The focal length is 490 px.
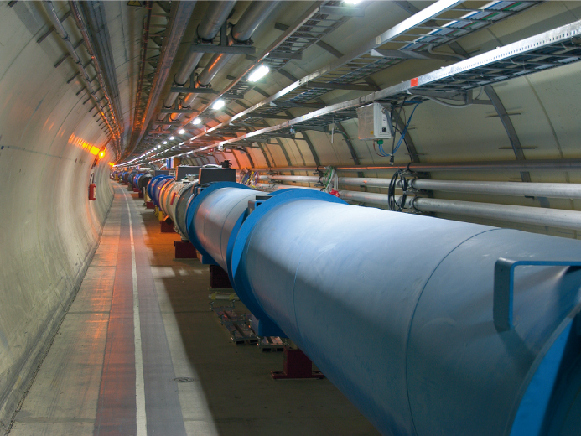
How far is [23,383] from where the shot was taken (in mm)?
4326

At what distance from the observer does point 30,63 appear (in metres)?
3.96

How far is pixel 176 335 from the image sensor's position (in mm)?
6048

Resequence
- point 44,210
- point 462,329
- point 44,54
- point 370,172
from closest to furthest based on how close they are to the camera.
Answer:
point 462,329
point 44,54
point 44,210
point 370,172

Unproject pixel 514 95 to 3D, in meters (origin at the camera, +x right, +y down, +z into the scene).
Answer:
(2.83, -1.56, 6.29)

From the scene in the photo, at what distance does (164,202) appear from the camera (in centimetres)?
1388

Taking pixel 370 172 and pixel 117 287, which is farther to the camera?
pixel 370 172

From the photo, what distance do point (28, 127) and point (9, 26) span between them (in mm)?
2006

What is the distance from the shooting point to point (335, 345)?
2.34 m

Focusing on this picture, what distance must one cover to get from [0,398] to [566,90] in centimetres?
636

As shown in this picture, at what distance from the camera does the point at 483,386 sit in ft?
4.64

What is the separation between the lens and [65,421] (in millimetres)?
3869

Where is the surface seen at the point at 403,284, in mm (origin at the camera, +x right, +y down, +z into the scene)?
(447, 264, 1949)

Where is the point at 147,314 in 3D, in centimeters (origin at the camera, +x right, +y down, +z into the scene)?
(-202, 137, 684)

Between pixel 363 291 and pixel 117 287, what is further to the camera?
pixel 117 287

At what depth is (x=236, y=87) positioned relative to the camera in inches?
379

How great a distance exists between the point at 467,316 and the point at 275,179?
15004mm

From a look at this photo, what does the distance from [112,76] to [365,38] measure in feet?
13.2

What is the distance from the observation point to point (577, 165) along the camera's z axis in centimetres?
557

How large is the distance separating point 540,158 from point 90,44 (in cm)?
559

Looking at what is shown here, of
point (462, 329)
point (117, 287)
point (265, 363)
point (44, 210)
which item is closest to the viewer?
point (462, 329)

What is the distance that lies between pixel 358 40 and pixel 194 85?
4.22 metres

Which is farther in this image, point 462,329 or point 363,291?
point 363,291
